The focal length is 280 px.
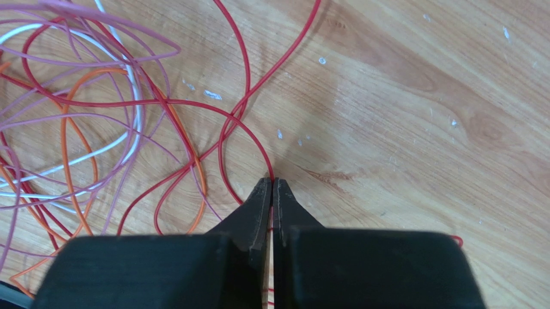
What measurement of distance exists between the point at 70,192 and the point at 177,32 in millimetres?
116

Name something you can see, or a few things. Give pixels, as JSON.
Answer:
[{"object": "cables", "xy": [84, 128]}]

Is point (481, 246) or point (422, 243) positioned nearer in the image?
point (422, 243)

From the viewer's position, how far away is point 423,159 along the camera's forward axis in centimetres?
13.9

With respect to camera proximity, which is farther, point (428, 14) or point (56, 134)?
point (56, 134)

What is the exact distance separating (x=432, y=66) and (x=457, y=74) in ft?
0.039

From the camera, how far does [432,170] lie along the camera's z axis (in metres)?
0.141

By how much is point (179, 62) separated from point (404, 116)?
4.30 inches

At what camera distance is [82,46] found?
0.130 meters

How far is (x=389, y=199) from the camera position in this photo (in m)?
0.150

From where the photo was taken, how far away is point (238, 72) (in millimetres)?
129

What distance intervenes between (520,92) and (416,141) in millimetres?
47

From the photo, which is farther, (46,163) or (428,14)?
(46,163)

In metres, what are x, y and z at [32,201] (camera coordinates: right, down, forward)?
(-0.151, 0.030, 0.172)

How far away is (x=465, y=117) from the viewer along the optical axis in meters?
0.128

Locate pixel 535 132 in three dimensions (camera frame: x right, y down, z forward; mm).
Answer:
(124, -10, 129)

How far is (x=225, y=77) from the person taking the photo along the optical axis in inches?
5.15

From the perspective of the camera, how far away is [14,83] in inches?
5.52
